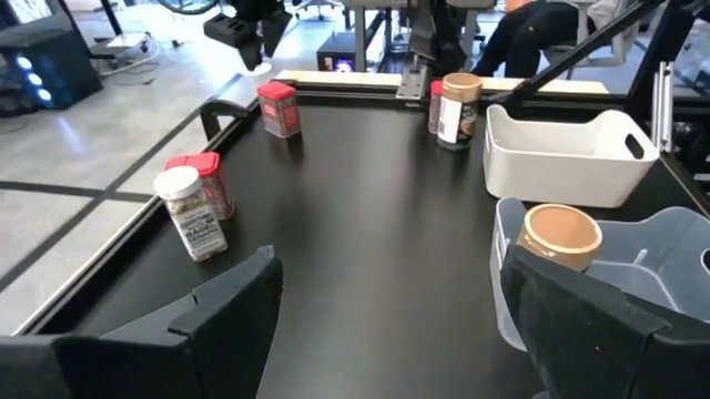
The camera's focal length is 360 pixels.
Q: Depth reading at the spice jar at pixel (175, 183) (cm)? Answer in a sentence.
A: Measured from the camera, the spice jar at pixel (175, 183) is 39.2 cm away.
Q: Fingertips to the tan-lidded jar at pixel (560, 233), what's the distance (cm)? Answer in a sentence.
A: From the fingertips, the distance to the tan-lidded jar at pixel (560, 233) comes to 24.9 cm.
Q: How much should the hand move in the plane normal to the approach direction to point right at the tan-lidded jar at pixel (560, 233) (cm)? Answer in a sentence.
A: It's 15.9 cm to the right and 7.1 cm down in the gripper's frame.
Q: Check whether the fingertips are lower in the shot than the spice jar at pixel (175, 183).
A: Yes.
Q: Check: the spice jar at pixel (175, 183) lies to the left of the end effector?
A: Yes
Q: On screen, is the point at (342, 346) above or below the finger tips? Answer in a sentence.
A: The point at (342, 346) appears below the finger tips in the photo.
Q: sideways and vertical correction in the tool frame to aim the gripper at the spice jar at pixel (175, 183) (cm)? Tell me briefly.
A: Move 21.1 cm to the left and 5.8 cm down.
